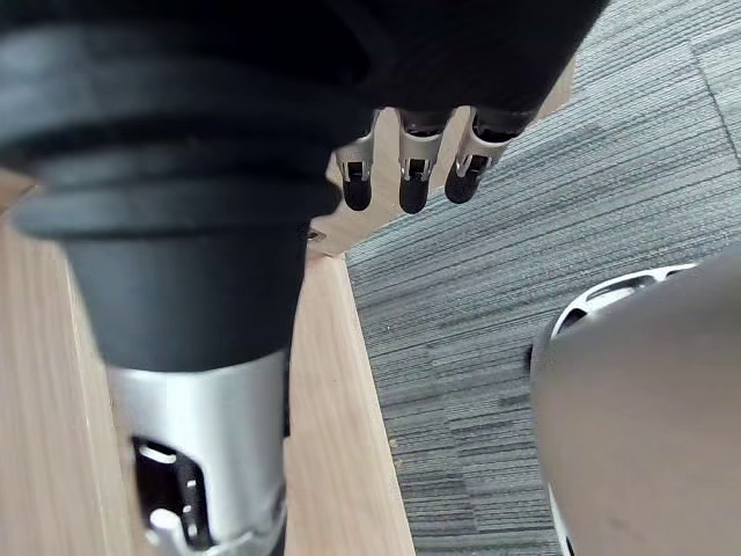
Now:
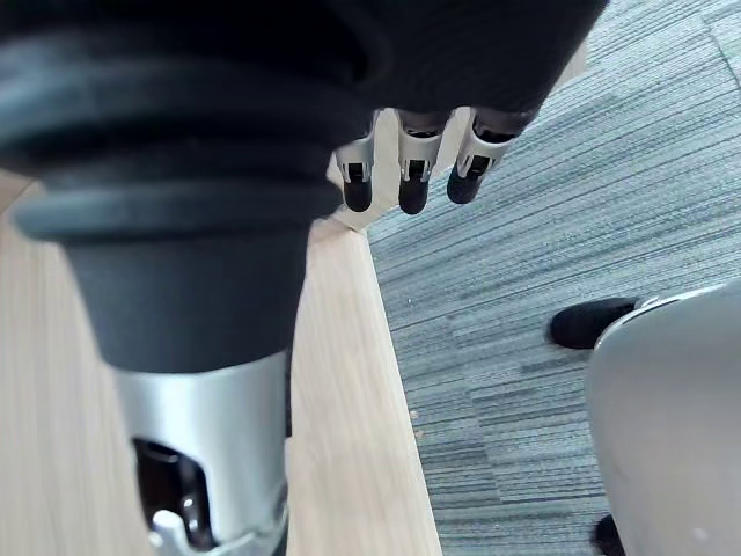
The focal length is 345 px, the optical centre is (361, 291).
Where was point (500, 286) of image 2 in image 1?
[479, 317]
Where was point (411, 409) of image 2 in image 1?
[391, 438]
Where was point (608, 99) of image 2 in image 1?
[591, 129]
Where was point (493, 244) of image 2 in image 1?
[473, 274]
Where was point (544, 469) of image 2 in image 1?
[521, 500]
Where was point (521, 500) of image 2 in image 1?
[498, 530]
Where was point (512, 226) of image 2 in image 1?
[491, 256]
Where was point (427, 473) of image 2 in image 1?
[407, 501]
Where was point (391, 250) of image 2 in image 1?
[370, 274]
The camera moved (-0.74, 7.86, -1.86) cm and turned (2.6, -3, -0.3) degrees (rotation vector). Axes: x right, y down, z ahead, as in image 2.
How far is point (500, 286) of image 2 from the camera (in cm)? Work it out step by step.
In image 1: (479, 317)
Lens distortion: small
With the camera's turn undone = (479, 317) rotated by (-2.6, 3, 0.3) degrees = (500, 334)
Disparity in y = 334 - 286 = 48 px
Pixels from centre = 334 - 291 = 43 px
Depth = (focal length × move down - pixels from centre × move ahead) / disparity = (345 × 7.86 - 43 × (-1.86)) / 48 = (2711.7 - (-79.98)) / 48 = 2791.68 / 48 = 58.2 cm
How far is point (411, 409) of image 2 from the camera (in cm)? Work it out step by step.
In image 1: (391, 438)
Lens distortion: small
With the camera's turn undone = (391, 438) rotated by (-2.6, 3, 0.3) degrees = (409, 458)
Disparity in y = 458 - 409 = 49 px
Pixels from centre = 458 - 291 = 167 px
Depth = (focal length × move down - pixels from centre × move ahead) / disparity = (345 × 7.86 - 167 × (-1.86)) / 49 = (2711.7 - (-310.62)) / 49 = 3022.32 / 49 = 61.7 cm
